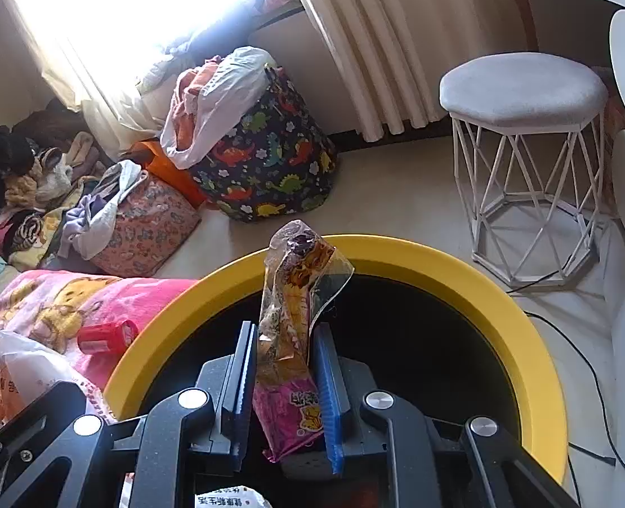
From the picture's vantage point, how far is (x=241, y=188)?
1.20 metres

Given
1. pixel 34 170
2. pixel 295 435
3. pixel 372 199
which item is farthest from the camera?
pixel 34 170

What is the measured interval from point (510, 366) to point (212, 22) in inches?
58.58

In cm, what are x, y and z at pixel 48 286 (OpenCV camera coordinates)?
(-51.2, 6.6, 52.7)

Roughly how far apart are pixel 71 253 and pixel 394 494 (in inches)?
69.45

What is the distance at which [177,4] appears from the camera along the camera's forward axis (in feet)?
4.36

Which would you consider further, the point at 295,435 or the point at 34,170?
the point at 34,170

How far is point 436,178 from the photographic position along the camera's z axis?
1.12m

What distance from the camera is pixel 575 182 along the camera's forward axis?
0.70m

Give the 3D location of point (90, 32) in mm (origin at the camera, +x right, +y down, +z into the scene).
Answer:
(-1103, -1129, 1212)

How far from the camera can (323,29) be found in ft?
3.10

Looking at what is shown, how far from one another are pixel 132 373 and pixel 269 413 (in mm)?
153

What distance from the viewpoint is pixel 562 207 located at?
0.79m

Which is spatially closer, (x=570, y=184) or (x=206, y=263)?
(x=570, y=184)

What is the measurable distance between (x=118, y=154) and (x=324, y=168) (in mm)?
1161

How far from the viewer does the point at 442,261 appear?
204 mm

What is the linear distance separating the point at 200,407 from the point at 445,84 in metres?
0.72

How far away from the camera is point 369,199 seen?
47.01 inches

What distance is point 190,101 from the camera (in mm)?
1015

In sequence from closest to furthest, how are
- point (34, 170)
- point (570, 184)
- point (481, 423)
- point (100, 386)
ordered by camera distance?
1. point (481, 423)
2. point (100, 386)
3. point (570, 184)
4. point (34, 170)

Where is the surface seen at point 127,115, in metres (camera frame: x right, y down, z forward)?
(-0.933, -0.712, 1.480)

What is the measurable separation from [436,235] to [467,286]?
0.81 m

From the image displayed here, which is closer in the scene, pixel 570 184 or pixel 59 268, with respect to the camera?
pixel 570 184
